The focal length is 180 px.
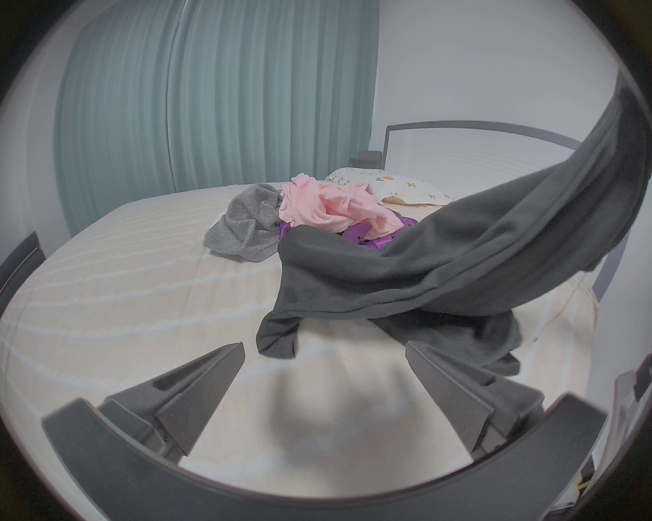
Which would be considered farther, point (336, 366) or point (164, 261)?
point (164, 261)

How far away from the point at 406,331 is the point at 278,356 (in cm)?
13.1

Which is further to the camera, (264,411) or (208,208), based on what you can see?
(208,208)

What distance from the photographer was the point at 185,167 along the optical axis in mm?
1069

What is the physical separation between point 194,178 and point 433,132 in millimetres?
1699

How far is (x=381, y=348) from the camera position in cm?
16.3

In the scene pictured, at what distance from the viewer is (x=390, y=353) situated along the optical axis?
0.158m

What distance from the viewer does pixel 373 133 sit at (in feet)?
4.344

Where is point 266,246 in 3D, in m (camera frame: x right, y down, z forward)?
(-0.105, -0.025, 0.303)

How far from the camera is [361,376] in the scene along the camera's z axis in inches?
5.43

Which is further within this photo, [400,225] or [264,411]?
[400,225]

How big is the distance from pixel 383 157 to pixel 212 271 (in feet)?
4.589

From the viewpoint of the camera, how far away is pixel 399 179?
712 mm

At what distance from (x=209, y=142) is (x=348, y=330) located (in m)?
1.594

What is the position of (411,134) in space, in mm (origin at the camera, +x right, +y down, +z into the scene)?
(540, -793, 897)

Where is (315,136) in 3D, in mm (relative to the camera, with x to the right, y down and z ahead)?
(-78, -1029, 1277)

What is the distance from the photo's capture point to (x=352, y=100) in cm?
117.7

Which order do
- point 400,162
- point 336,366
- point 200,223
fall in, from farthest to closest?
point 400,162
point 200,223
point 336,366

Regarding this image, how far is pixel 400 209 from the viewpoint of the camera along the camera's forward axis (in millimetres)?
618

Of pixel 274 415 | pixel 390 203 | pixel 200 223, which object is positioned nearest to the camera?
pixel 274 415

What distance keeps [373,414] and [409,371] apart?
0.054 metres

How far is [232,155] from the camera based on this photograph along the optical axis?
1.154 meters

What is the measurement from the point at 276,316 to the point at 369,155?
1.566m
